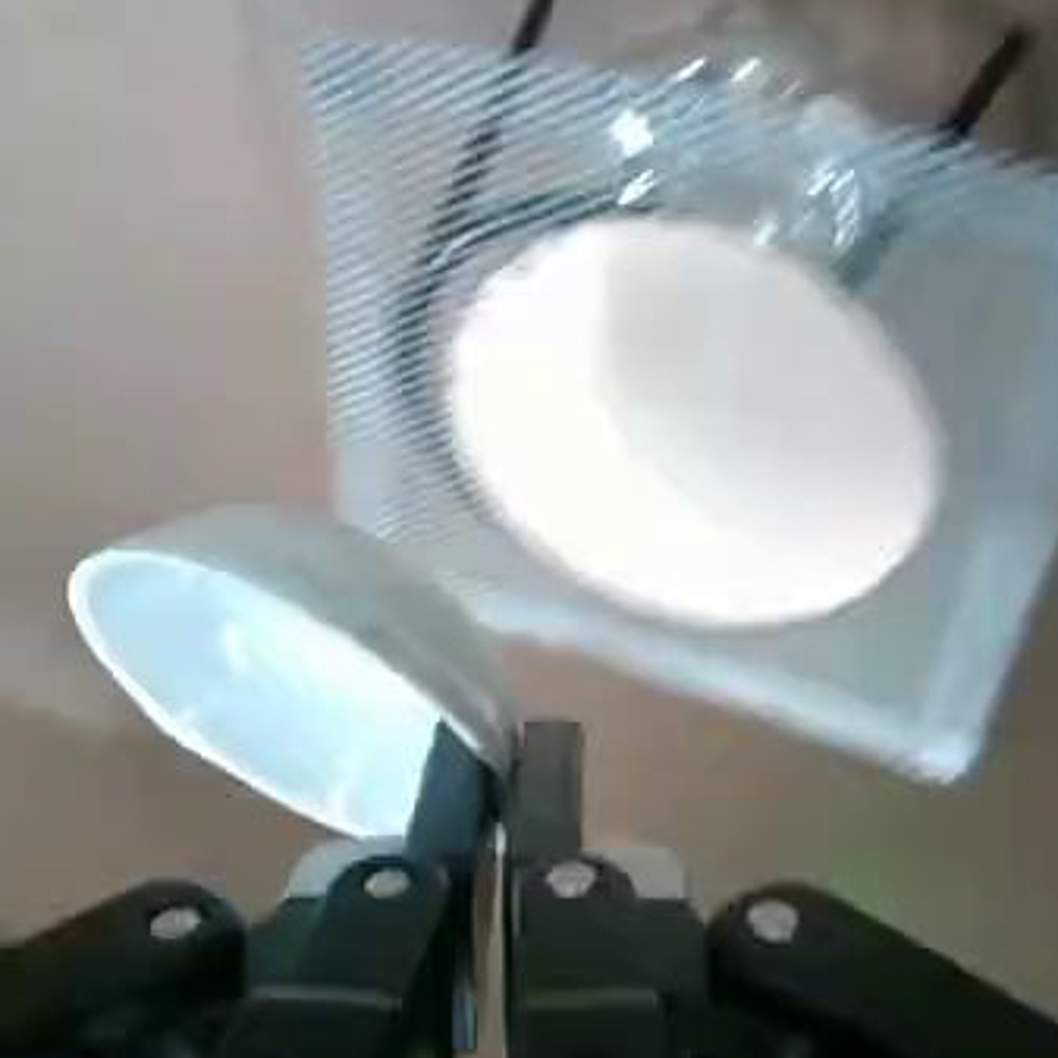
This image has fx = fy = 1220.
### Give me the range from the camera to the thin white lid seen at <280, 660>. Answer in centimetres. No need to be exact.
It's roughly 17 cm from the lens.

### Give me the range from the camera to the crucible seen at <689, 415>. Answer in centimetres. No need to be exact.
It's roughly 20 cm from the lens.

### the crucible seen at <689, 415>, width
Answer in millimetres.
It measures about 82 mm.

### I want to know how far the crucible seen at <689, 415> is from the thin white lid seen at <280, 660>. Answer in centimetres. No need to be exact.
Estimated: 7 cm.

